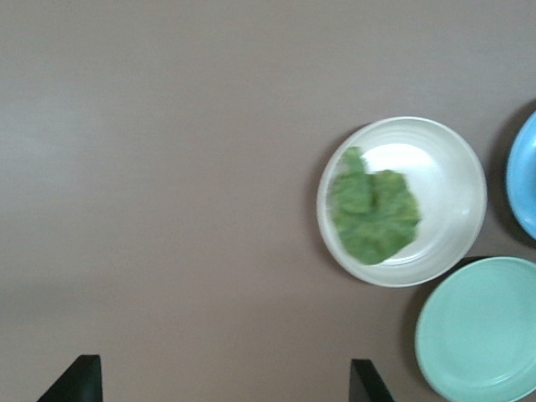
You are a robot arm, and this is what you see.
> How far is the pale plate located at (439, 166) from the end of the gripper fingers? I need it in centimeters.
42.5cm in a straight line.
